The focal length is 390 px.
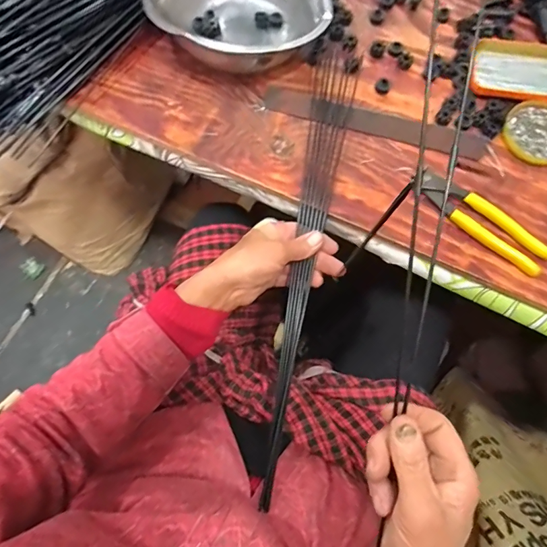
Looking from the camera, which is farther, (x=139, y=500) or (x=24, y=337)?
(x=24, y=337)

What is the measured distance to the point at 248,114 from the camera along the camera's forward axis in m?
0.493

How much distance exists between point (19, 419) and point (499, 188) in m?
0.534

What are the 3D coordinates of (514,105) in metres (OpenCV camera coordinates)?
(0.297, -0.207, 0.476)

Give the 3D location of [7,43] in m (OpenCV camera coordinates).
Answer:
(-0.310, -0.268, 0.474)

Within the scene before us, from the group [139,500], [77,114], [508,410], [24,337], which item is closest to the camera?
[139,500]

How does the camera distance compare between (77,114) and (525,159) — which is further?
(77,114)

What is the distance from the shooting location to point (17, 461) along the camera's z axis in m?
0.293

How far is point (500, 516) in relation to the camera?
0.588 meters

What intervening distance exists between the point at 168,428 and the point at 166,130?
0.355 metres

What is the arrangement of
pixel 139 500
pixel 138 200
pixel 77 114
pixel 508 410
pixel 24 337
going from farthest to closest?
pixel 24 337 > pixel 138 200 > pixel 508 410 > pixel 77 114 > pixel 139 500

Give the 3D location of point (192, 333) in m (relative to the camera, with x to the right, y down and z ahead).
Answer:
(-0.077, 0.058, 0.377)

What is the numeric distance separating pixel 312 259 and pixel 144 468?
0.296 meters

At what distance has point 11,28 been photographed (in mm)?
472

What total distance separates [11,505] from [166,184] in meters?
1.010

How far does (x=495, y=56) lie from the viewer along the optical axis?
0.494 metres

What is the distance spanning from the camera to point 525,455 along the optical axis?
80.3 centimetres

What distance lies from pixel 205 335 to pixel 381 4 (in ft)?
1.641

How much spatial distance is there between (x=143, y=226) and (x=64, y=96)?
2.371 ft

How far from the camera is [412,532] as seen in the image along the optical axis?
25.4 cm

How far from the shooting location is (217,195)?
140.4 cm

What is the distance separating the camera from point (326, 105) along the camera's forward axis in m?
0.470

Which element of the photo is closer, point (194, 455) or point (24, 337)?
point (194, 455)
